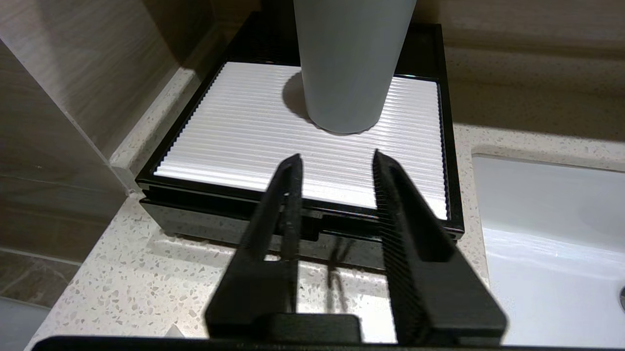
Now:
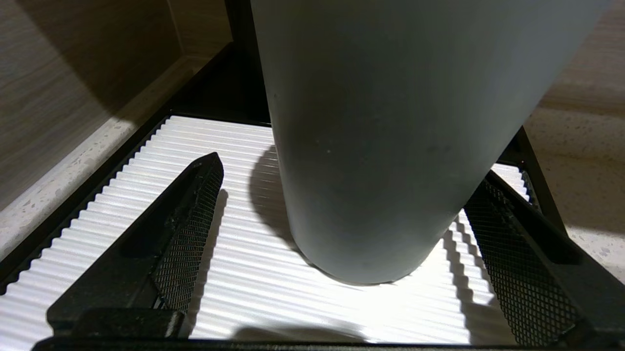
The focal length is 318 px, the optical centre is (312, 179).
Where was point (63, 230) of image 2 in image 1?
[189, 120]
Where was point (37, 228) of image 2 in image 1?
[176, 120]
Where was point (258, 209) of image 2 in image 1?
[289, 106]
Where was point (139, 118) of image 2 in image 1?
[197, 66]
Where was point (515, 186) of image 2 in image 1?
[432, 92]
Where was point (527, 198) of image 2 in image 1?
[437, 97]
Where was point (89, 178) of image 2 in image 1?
[191, 99]
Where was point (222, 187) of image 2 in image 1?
[268, 98]
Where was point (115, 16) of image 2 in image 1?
out of view
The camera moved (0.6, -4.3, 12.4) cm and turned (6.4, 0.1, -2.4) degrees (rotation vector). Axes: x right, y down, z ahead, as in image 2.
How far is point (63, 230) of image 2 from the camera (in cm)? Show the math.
Same point in image 1: (189, 120)
Lens distortion: small
With the camera's turn undone = (189, 120) rotated by (-6.4, -0.1, 2.4) degrees = (192, 151)
Disparity in x = 192 - 63 = 129 px
Pixels from centre = 192 - 312 = -120 px
Depth = (focal length * move right - pixels from centre * move ahead) / disparity = (318 * 0.6 - (-120) * 12.4) / 129 = (190.8 - (-1488)) / 129 = 1678.8 / 129 = 13.0 cm
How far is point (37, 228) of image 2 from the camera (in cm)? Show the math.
Same point in image 1: (176, 120)
Lens distortion: small
With the camera's turn undone = (176, 120) rotated by (-6.4, -0.1, 2.4) degrees = (179, 151)
Disparity in x = 179 - 37 = 142 px
Pixels from centre = 179 - 312 = -133 px
Depth = (focal length * move right - pixels from centre * move ahead) / disparity = (318 * 0.6 - (-133) * 12.4) / 142 = (190.8 - (-1649.2)) / 142 = 1840 / 142 = 13.0 cm
